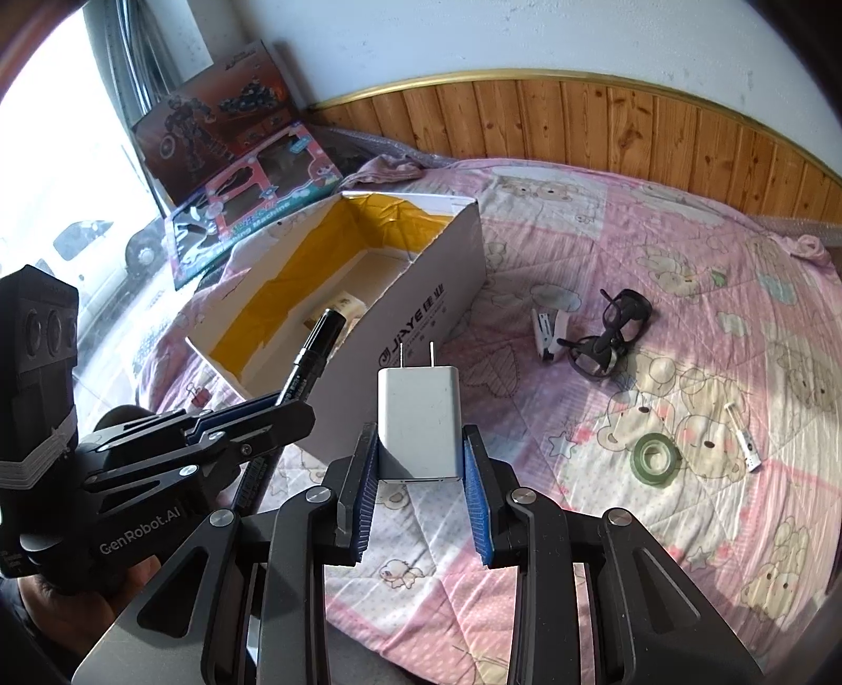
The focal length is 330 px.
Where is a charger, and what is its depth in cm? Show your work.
Pixel: (419, 410)
Edge pixels: (417, 366), (421, 480)
Span in pixels = sqrt((421 - 417)^2 + (480 - 366)^2) = 114 px
Physical span ≈ 4.2 cm
Depth = focal length * physical span / span in pixels = 330 * 4.2 / 114 = 12.2 cm
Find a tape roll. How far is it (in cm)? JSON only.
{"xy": [656, 452], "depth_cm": 23.1}
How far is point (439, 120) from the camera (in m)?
0.616
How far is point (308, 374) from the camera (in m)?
0.152
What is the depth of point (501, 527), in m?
0.071
